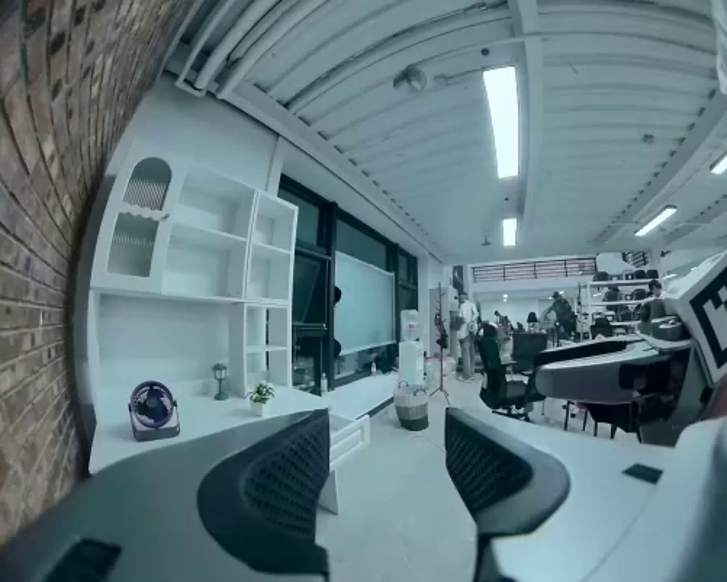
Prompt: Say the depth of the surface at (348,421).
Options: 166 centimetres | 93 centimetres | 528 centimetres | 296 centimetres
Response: 93 centimetres

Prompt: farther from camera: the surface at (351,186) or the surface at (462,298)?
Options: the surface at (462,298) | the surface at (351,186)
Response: the surface at (462,298)

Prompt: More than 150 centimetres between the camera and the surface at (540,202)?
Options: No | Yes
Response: Yes

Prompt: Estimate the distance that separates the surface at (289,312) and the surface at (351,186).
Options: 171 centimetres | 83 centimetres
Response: 171 centimetres

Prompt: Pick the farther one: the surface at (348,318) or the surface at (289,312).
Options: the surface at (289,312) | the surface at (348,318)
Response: the surface at (348,318)

